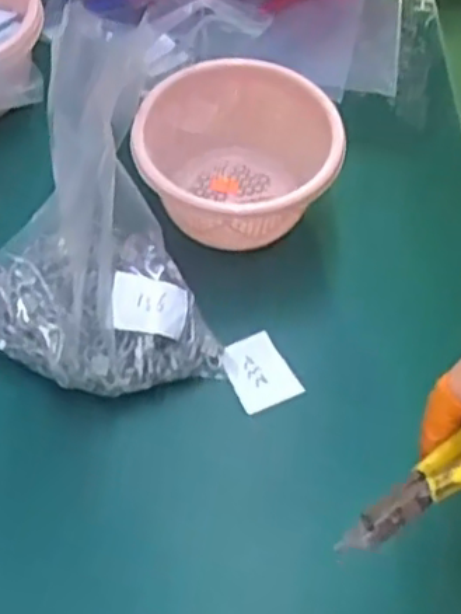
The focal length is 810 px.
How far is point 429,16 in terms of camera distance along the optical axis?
2.665 feet

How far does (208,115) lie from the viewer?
0.65 metres

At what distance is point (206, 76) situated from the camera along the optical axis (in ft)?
2.05

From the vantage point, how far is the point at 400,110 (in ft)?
2.40

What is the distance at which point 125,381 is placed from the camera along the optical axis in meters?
0.55

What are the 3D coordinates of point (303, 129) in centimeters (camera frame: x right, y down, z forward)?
(5.9, -14.4, 65.2)

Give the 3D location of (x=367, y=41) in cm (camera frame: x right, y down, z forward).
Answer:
(13.9, -26.6, 80.0)

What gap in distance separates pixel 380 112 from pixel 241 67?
0.548 ft

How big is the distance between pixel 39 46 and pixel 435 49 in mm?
384

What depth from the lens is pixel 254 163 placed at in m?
0.68

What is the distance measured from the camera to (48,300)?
1.852 feet

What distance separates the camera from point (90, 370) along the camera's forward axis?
54.6cm

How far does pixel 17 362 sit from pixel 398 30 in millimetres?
506

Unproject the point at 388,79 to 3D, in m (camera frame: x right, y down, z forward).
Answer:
(0.148, -0.213, 0.752)

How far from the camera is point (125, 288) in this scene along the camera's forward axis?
0.56 meters
